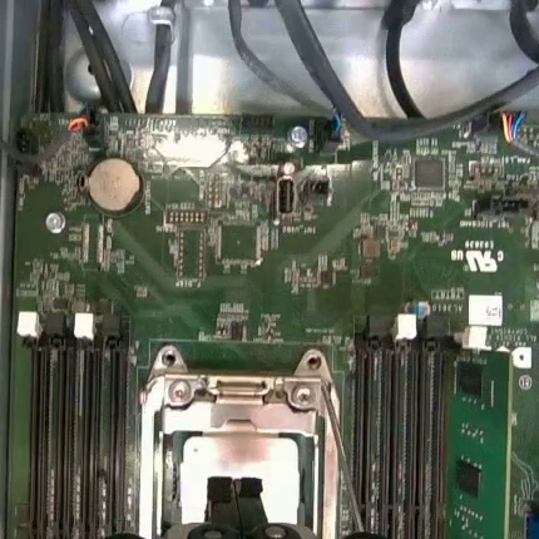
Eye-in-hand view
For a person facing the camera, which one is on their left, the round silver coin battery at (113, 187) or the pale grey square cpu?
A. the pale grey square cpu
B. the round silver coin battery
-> A. the pale grey square cpu
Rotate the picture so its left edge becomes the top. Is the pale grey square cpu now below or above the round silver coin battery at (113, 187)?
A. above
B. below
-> B. below
